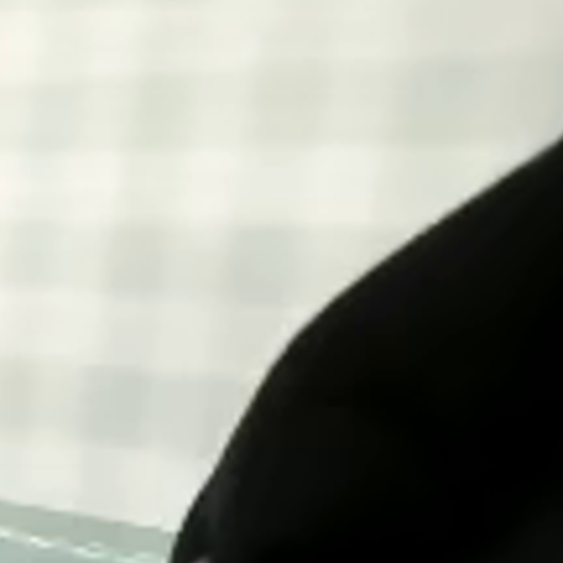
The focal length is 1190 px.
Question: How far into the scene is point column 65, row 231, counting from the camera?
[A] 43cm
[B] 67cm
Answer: [B] 67cm

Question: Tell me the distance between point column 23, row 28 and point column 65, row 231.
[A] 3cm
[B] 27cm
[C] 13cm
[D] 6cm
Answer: [C] 13cm

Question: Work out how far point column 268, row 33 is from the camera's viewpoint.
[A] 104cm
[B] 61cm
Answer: [B] 61cm

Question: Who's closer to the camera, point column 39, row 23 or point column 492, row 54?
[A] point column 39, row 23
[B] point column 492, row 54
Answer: [B] point column 492, row 54

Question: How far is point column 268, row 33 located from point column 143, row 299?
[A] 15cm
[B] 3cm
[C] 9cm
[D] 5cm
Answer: [A] 15cm

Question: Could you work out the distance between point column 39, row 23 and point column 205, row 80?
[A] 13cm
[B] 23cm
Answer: [A] 13cm

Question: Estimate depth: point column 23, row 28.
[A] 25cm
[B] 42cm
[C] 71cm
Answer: [C] 71cm

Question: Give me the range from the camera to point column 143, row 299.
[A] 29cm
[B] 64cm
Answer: [B] 64cm

